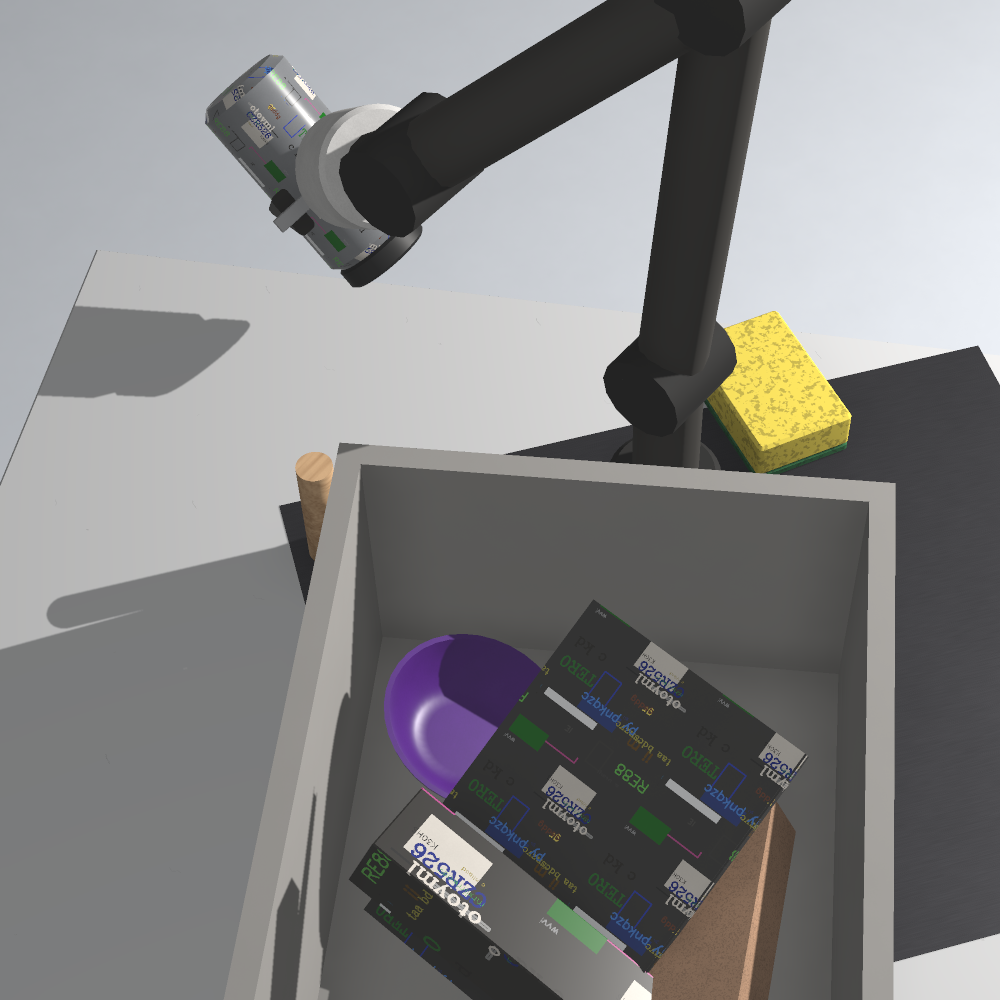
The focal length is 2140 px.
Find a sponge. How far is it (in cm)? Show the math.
Location: (777, 400)
Opposite edges: (724, 328), (811, 460)
Apparent size = √((811 − 724)² + (460 − 328)²) = 158 px
Real size ≈ 10.6 cm
Distance = focal length × real size / apparent size = 2140 × 10.6 / 158 = 143.6 cm
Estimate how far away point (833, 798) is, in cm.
121.1
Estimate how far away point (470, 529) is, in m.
1.190
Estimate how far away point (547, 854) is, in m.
1.037
